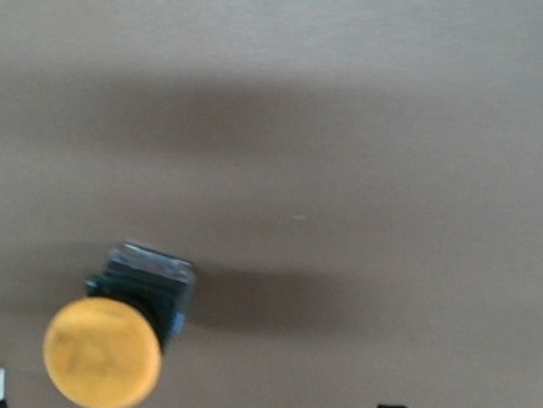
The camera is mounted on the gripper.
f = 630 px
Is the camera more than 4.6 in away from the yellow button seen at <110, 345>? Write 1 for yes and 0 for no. 1
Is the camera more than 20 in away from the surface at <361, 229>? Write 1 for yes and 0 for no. 0
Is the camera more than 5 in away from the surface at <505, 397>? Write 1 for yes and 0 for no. 1
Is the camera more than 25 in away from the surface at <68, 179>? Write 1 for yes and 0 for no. 0
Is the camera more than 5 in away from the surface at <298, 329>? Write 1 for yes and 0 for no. 1
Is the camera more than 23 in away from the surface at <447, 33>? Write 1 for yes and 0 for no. 0
